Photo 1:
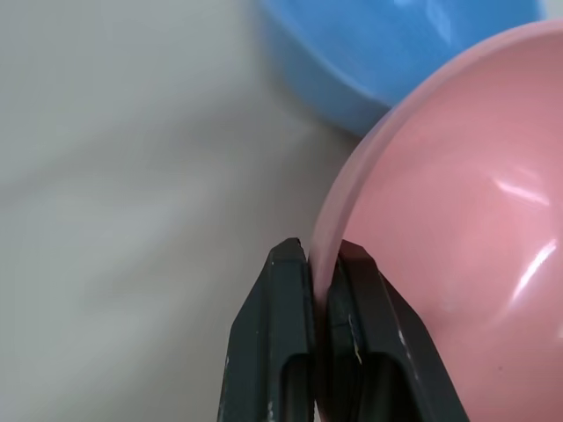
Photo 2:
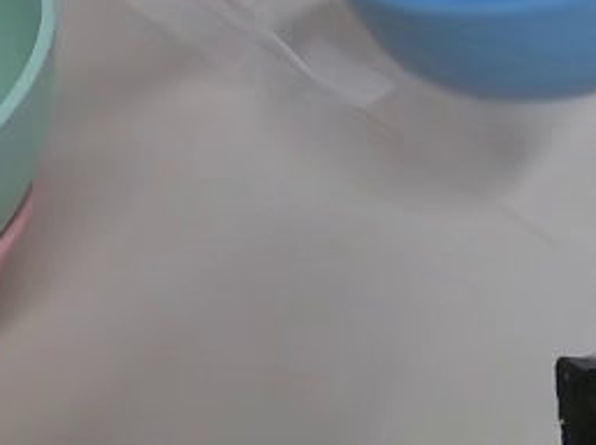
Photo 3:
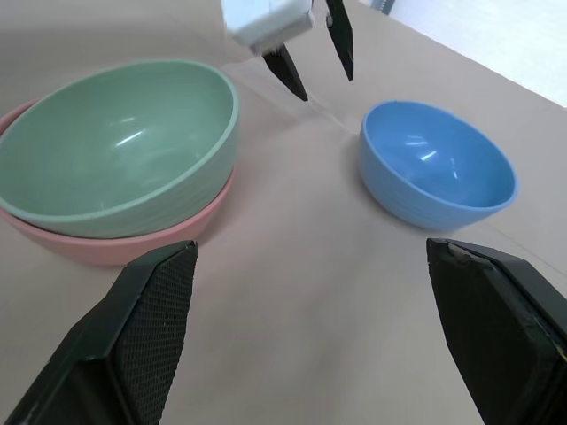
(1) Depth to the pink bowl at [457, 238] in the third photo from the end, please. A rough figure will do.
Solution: It's about 0.13 m away.
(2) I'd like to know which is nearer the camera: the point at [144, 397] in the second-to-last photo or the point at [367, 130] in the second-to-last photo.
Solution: That would be the point at [144, 397] in the second-to-last photo.
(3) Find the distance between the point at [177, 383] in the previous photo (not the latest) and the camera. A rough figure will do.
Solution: Maybe 0.26 m.
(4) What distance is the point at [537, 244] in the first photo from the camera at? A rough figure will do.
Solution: I'd estimate 0.14 m.
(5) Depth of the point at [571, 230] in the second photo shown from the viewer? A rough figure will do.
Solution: The camera is 0.39 m from the point at [571, 230] in the second photo shown.
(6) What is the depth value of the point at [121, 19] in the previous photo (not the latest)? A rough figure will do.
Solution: Roughly 0.38 m from the viewpoint.
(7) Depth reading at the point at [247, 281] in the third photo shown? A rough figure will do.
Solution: I'd estimate 0.23 m.
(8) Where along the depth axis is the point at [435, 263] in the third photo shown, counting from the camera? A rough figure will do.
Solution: Maybe 0.09 m.
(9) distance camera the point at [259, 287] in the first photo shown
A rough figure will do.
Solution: The point at [259, 287] in the first photo shown sits about 0.07 m away.
